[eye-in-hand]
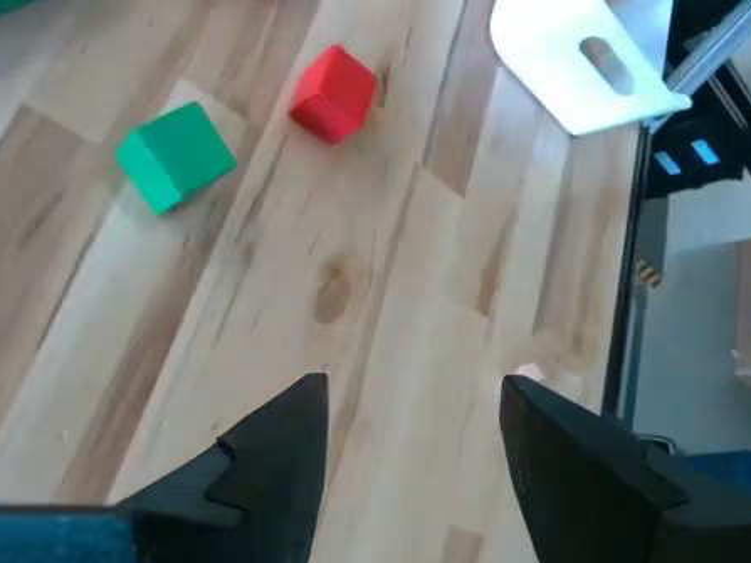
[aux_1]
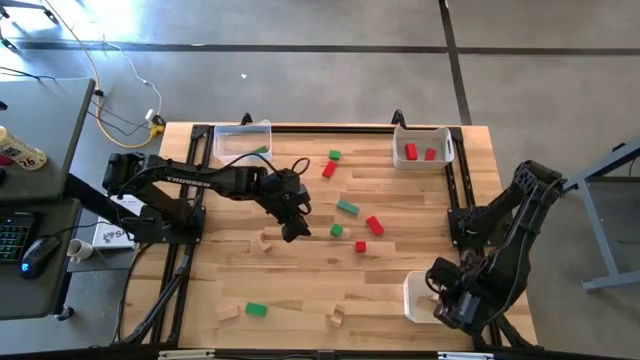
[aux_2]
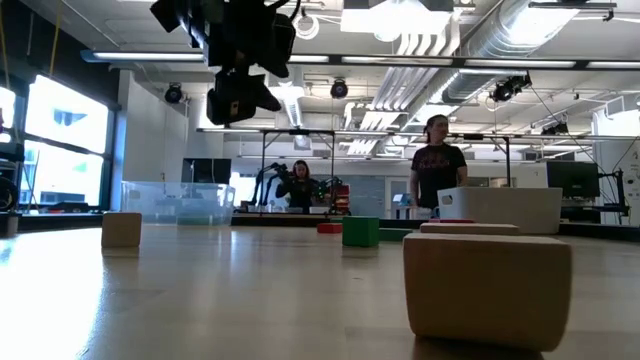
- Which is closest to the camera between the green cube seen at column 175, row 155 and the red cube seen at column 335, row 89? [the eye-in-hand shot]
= green cube
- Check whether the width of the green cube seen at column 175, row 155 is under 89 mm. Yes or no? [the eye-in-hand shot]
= Yes
